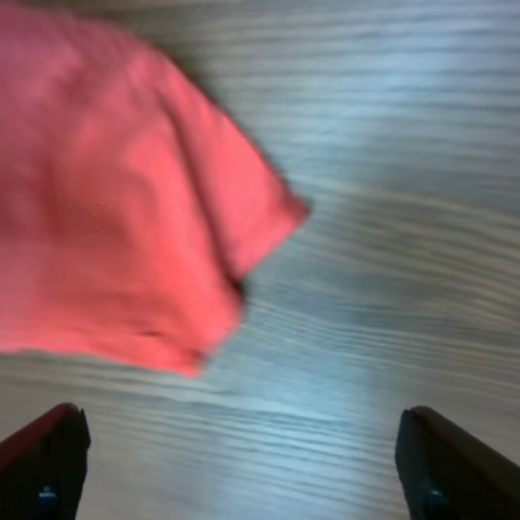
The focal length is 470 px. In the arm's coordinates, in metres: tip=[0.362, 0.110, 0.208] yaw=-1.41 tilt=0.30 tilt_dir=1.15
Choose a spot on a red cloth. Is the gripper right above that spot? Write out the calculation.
Red cloth: at (38, 207)
Spot straight below the gripper: (329, 226)
Offset right in the image ~ -0.201 m
Offset up in the image ~ 0.006 m
Image right, in the arm's axes = (cos(yaw), sin(yaw)) = (cos(-1.41), sin(-1.41)) = (0.160, -0.987)
Image up, in the arm's axes = (-sin(yaw), cos(yaw)) = (0.987, 0.160)
Move = offset right * image right + offset up * image up = -0.201 * (0.160, -0.987) + 0.006 * (0.987, 0.160) = (-0.026, 0.199) m
Goal = tip + move = (0.362, 0.110) + (-0.026, 0.199) = (0.336, 0.309) m
Length of the move = sqrt((-0.026)**2 + 0.199**2) = 0.201 m
Lined up (within 0.02 m)? 0.201 >= 0.02, so no
